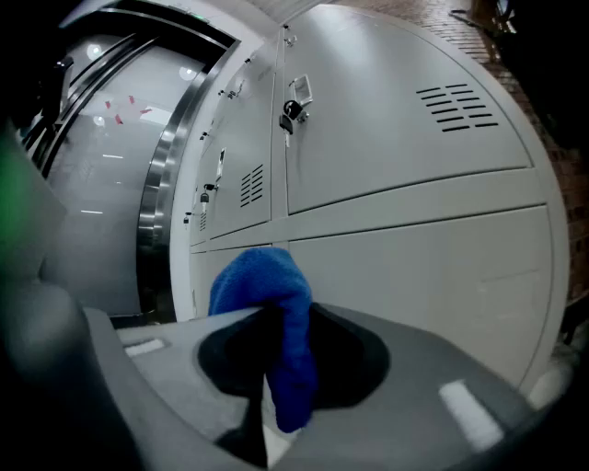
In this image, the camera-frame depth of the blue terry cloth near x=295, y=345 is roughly 3 inches.
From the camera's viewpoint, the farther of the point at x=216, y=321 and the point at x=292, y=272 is the point at x=292, y=272.
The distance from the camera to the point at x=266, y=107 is 9 inches.
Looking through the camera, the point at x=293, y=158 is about 7 inches away.
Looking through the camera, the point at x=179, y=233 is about 21 inches away.
